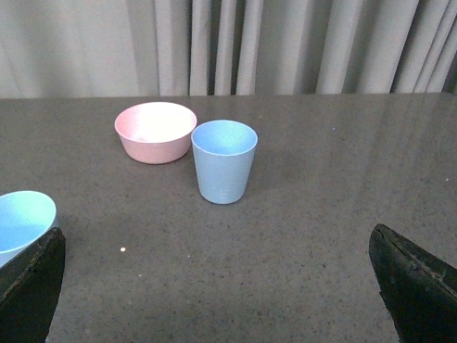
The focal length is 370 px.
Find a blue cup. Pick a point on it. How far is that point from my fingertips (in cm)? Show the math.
Where the fingertips would meet: pixel (214, 236), depth ≈ 10.0 cm
Blue cup: pixel (223, 144), depth ≈ 47.2 cm
Forward = object depth − fingertip depth = 47.2 − 10.0 = 37.2 cm
Right of the fingertips ≈ 4.1 cm
Down from the fingertips ≈ -3.5 cm
Total distance = √(forward² + right² + down²) = √(37.2² + 4.1² + (-3.5)²) = 37.6 cm
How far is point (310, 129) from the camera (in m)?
0.604
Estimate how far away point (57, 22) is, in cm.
65.2
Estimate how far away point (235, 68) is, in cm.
70.6
